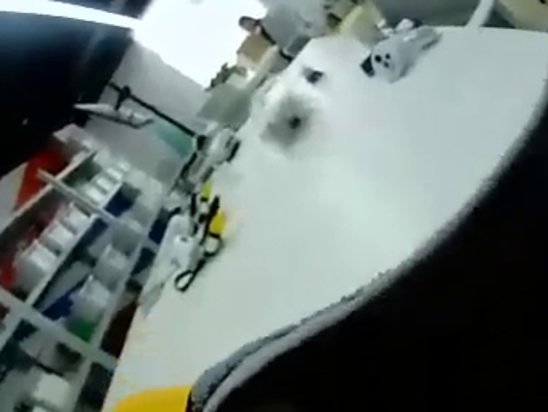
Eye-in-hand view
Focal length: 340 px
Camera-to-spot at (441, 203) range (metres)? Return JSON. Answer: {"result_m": 0.30}
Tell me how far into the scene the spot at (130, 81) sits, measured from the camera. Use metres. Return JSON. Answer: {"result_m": 5.06}
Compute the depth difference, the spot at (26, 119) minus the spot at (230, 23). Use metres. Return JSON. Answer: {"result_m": -1.37}
